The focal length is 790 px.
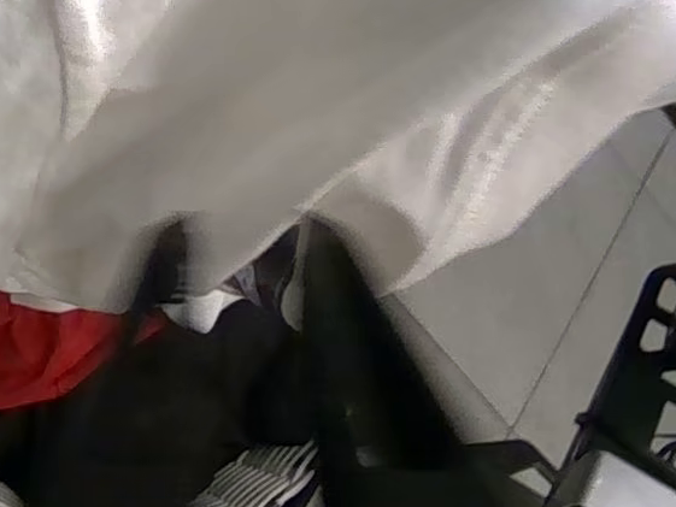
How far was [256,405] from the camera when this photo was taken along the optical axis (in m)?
0.61

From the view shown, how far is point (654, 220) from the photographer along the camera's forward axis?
1.51m

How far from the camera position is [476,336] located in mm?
1186

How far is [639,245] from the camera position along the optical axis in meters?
1.46

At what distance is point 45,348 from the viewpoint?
461mm

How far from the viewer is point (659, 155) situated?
157.3 centimetres
